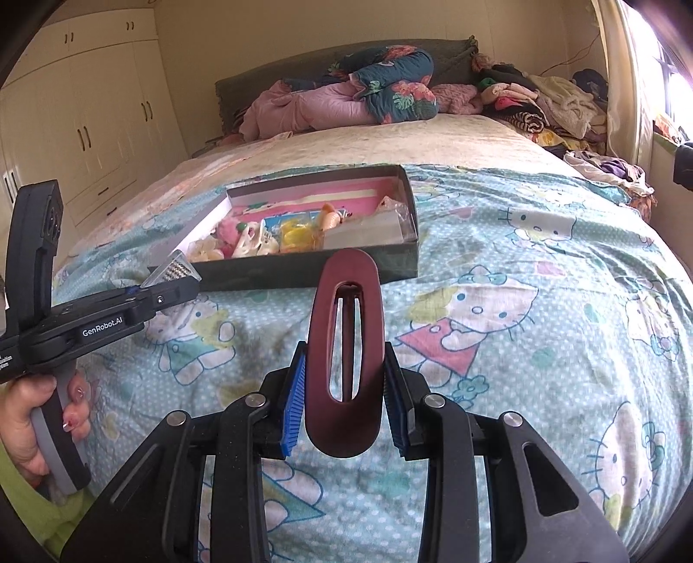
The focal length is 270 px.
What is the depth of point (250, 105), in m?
1.70
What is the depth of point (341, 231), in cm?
23.2
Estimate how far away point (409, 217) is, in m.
0.22
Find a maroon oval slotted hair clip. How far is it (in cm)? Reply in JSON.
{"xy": [342, 428], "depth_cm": 9.7}
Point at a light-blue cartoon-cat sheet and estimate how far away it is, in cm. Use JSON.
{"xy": [547, 305], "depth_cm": 15.7}
